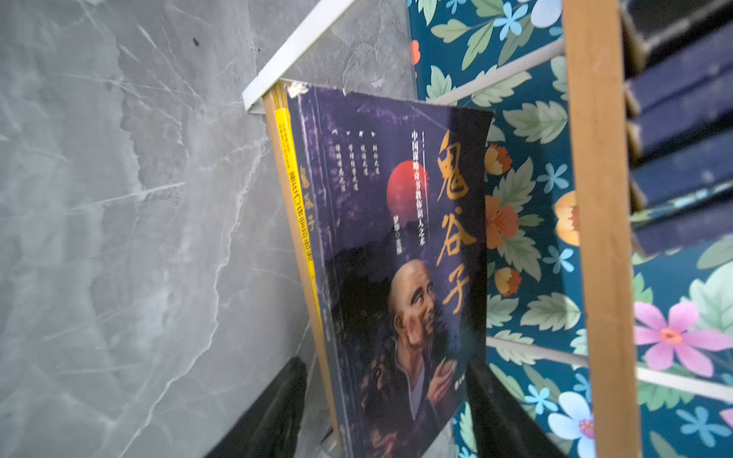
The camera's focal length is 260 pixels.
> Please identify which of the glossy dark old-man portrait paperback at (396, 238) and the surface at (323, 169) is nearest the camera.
surface at (323, 169)
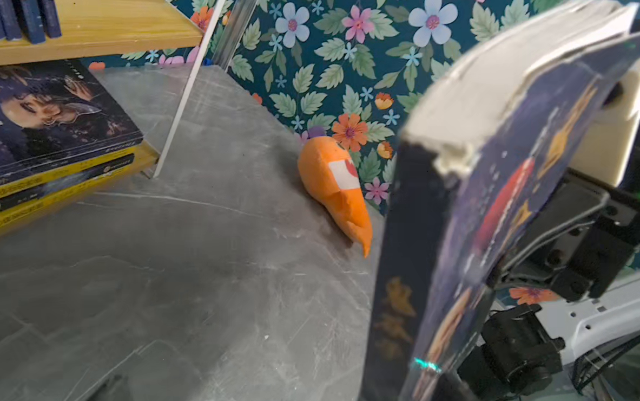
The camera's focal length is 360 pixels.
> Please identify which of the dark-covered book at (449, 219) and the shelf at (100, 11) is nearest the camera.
dark-covered book
